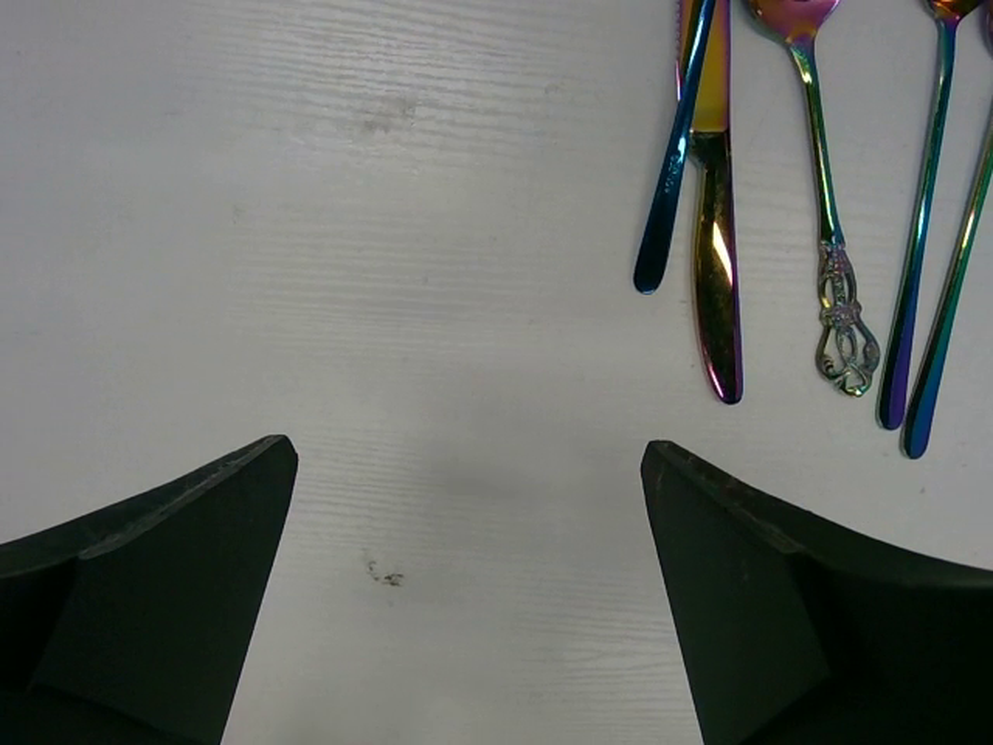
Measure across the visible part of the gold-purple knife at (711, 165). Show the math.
Real span: about 13.5 cm
Edge pixels: (707, 39), (720, 398)
Apparent span = sqrt((720 - 707)^2 + (398 - 39)^2) = 359 px
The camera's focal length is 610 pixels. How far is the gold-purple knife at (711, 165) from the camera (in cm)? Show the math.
Depth = focal length * real span / apparent span = 610 * 13.5 / 359 = 22.9 cm
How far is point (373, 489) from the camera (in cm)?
25.6
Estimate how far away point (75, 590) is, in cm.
7.2
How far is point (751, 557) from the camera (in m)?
0.089
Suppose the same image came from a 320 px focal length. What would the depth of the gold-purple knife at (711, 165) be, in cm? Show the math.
Depth = focal length * real span / apparent span = 320 * 13.5 / 359 = 12.0 cm
